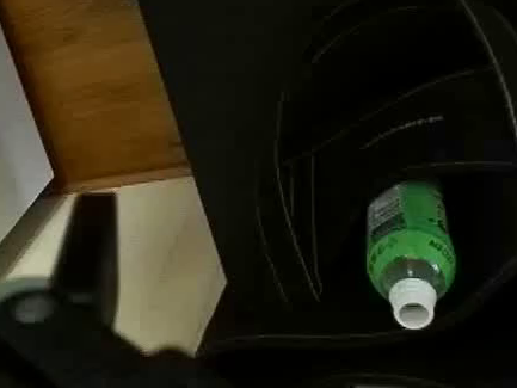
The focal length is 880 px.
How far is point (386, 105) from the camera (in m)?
0.884
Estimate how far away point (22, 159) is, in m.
1.455
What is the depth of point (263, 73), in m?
0.937
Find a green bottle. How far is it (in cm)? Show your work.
Location: (410, 236)
Edges: (365, 266), (454, 246)
Span in pixels = sqrt((454 - 365)**2 + (266 - 246)**2) = 91 px
True span ~ 6.6 cm
Depth = focal length * true span / span in pixels = 880 * 6.6 / 91 = 63.8 cm
